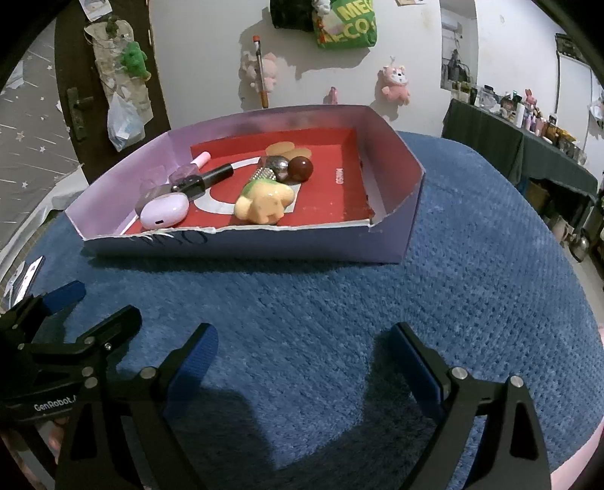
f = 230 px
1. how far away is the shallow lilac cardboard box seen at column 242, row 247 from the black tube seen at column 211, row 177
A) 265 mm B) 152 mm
B
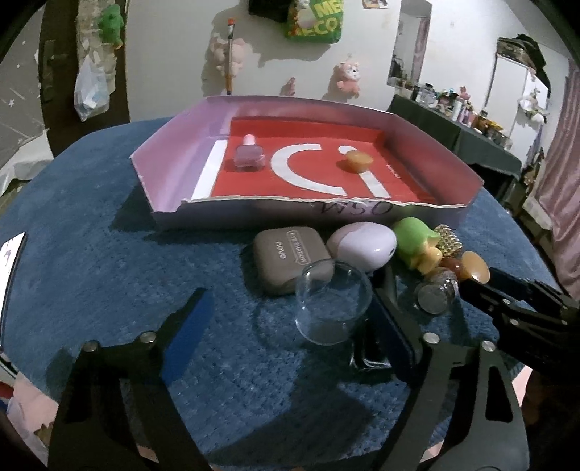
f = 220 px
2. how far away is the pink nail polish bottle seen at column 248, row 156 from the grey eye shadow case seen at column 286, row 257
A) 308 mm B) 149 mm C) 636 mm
B
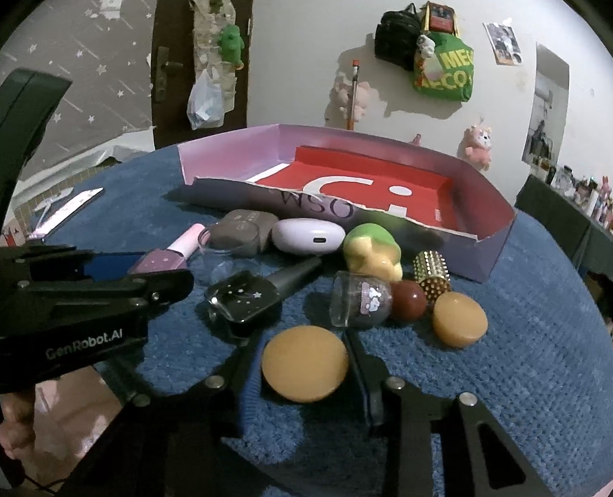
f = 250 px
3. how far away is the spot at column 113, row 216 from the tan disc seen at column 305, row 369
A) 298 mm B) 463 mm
A
